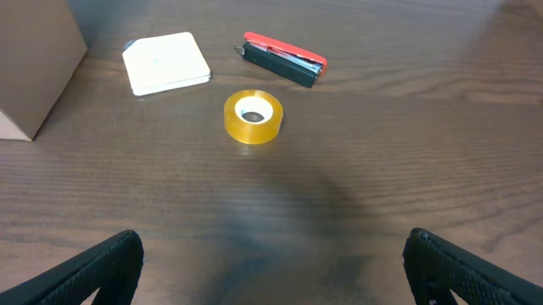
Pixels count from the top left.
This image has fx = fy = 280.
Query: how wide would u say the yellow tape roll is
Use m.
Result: Close to 0.052 m.
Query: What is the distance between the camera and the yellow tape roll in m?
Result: Its depth is about 0.270 m.
